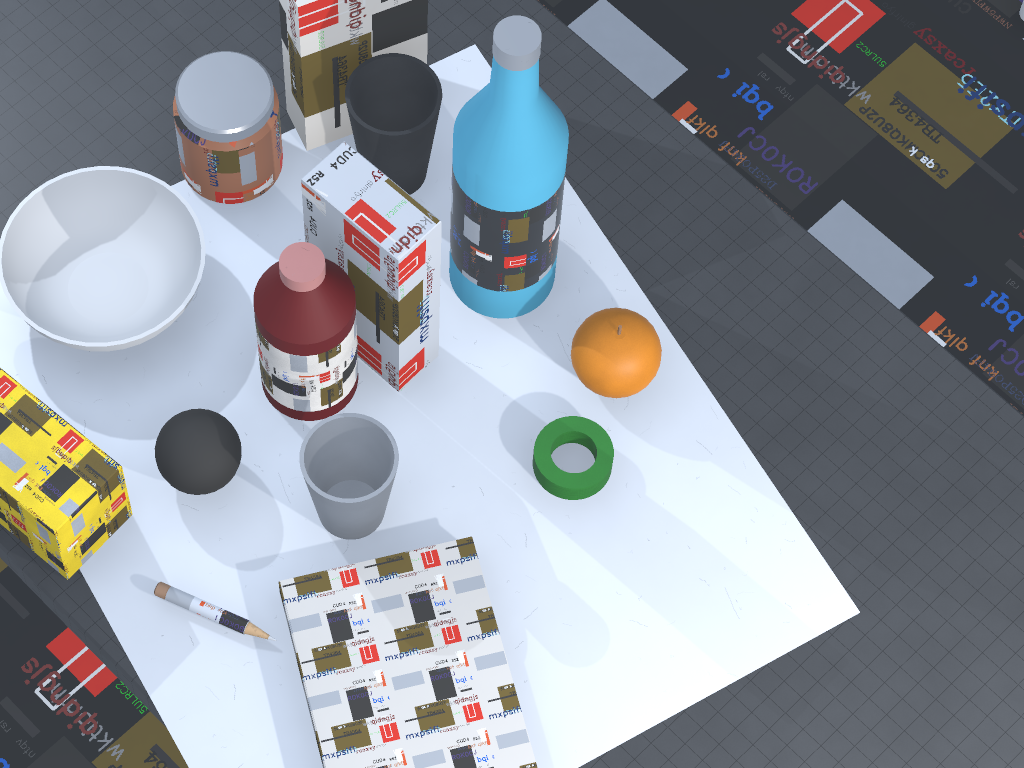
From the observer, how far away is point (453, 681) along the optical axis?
1.796m

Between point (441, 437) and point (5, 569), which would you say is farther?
point (5, 569)

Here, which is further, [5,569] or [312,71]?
[5,569]

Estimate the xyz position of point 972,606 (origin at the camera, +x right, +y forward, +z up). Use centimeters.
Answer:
(31.3, 185.3, -15.1)

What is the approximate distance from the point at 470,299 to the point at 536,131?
0.687 ft

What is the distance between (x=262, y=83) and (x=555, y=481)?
1.135ft

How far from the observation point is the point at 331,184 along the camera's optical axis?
5.787 feet

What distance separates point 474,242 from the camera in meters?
1.856

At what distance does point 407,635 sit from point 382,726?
0.215ft

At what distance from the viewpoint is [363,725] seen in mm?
1780

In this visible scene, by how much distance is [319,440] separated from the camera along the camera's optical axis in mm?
1816

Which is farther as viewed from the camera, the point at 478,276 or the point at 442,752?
the point at 478,276

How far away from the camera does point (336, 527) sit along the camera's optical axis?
72.36 inches

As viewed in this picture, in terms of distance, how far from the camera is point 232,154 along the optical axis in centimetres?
190.7

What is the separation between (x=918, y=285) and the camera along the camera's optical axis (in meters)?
3.006

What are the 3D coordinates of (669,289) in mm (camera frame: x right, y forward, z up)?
(113, 1955, 68)

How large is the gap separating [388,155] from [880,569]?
1.465ft
